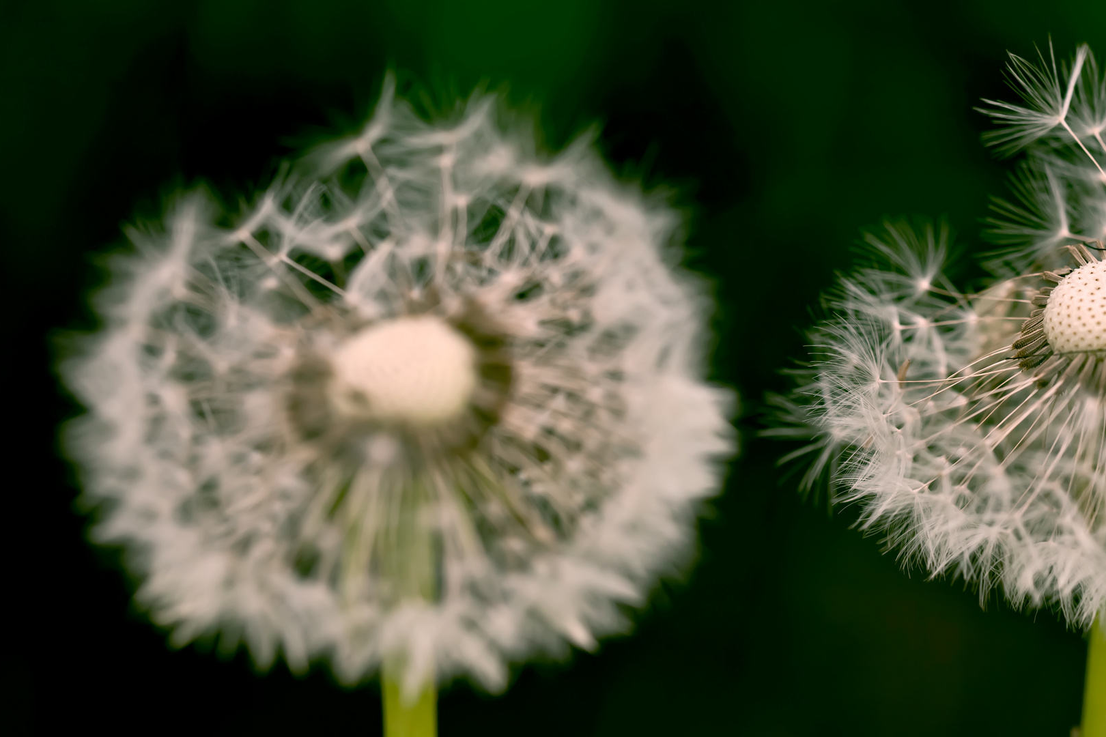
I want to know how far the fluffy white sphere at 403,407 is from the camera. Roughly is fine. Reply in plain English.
It's roughly 87 millimeters from the lens.
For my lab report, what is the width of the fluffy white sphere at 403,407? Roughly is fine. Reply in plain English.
Maybe 45 millimeters.
